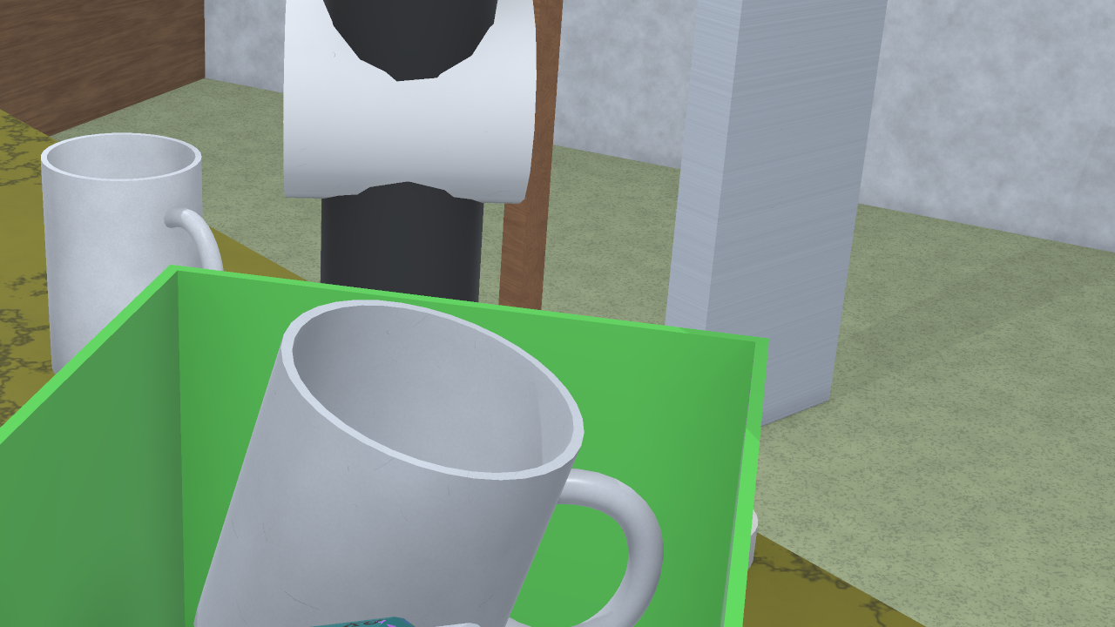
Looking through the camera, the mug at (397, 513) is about 0.42 m away.
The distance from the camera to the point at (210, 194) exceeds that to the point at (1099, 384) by 0.64 m.
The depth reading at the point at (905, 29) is 3.90 m.
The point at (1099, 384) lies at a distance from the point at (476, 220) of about 2.68 m.
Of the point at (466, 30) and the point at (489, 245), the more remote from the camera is the point at (489, 245).
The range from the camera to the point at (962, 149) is 3.94 m.
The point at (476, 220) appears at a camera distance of 0.72 m.
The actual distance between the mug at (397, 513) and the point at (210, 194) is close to 3.50 m.
